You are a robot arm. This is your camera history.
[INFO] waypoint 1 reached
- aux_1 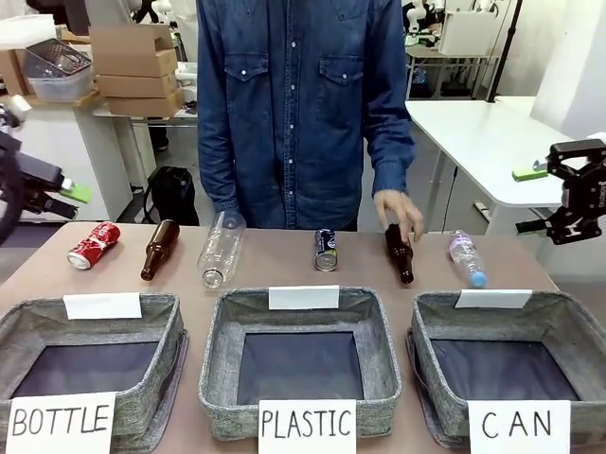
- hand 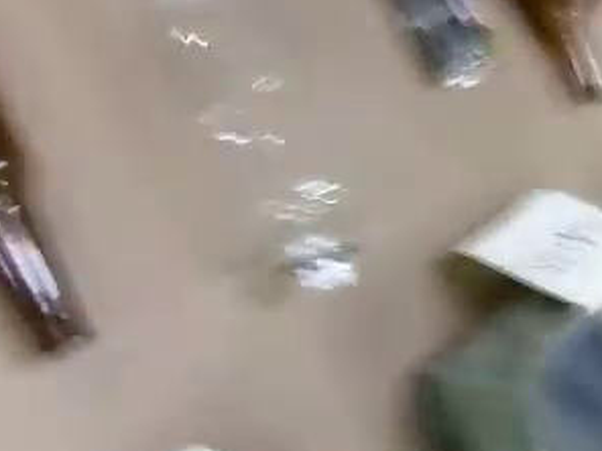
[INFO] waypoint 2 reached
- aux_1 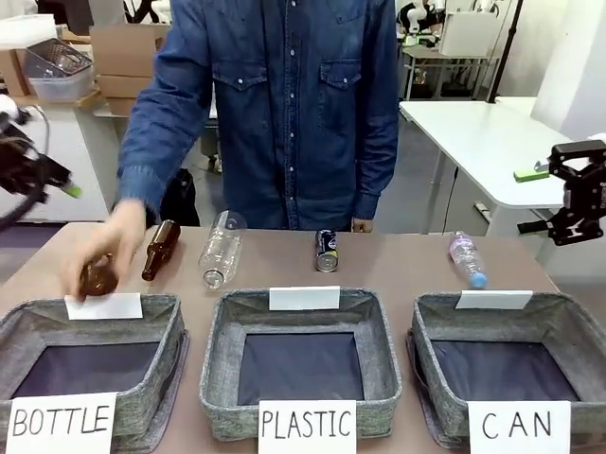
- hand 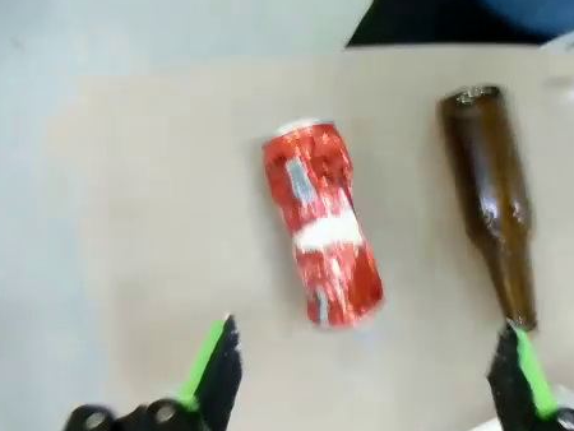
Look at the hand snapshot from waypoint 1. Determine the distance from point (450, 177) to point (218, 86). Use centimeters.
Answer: 19.6 centimetres
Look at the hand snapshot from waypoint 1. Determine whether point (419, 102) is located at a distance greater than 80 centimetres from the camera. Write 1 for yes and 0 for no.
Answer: 0
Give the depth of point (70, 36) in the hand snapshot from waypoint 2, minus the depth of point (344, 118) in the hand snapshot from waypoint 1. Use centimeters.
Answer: 68.2 centimetres
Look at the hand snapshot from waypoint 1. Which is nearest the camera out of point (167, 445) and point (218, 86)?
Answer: point (167, 445)
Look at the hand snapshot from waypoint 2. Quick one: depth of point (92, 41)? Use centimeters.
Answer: 120.2 centimetres
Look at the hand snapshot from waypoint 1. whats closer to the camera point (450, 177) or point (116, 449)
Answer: point (116, 449)
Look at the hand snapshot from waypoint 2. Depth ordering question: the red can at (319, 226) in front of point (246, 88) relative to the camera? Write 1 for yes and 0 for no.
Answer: 1
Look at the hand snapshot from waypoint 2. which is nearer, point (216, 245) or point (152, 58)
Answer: point (216, 245)
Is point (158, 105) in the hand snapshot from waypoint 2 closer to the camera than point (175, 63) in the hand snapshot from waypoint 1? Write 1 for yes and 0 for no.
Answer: 1
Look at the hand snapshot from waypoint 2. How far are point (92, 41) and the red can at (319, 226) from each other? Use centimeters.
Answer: 120.6 centimetres
